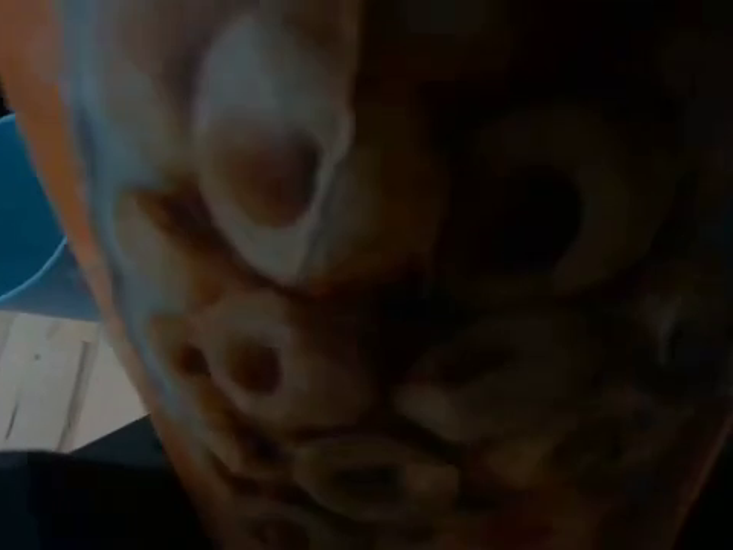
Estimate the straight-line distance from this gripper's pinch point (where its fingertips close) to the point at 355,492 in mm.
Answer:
55

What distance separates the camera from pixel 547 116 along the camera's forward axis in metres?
0.041

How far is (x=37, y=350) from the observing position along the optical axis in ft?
0.957

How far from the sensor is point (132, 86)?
4.4 centimetres

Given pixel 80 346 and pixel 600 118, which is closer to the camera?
pixel 600 118

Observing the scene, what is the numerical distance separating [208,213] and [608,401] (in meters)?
0.046

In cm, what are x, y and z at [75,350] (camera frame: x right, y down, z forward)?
(-16.4, 4.3, 28.4)

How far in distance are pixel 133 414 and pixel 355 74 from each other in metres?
0.267

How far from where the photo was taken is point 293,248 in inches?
1.81

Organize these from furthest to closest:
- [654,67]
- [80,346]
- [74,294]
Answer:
[80,346]
[74,294]
[654,67]

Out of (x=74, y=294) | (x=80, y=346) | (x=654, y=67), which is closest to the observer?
(x=654, y=67)

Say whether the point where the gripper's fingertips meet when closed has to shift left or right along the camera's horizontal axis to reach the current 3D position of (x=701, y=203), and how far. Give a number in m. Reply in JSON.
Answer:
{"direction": "right", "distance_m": 0.017}

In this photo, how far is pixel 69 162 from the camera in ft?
0.164

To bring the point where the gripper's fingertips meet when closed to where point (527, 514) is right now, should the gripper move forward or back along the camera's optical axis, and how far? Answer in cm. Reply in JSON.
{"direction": "back", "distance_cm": 5.0}

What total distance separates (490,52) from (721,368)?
4.4 cm

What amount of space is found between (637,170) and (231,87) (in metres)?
0.036

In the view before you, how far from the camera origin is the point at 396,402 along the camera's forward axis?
0.168ft

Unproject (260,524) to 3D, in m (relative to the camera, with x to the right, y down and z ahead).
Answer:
(-0.013, 0.031, 0.061)

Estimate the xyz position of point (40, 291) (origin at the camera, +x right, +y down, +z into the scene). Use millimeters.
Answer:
(-116, 6, 179)

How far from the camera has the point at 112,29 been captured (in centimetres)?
4.3

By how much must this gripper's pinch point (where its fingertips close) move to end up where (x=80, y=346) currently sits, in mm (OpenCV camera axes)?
(-176, 20, 175)

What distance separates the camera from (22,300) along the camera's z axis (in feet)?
0.585

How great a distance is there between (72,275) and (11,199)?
6.7 cm

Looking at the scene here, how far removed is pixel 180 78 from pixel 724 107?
0.047m

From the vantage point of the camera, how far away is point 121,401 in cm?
26.5

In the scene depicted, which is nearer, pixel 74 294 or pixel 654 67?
pixel 654 67
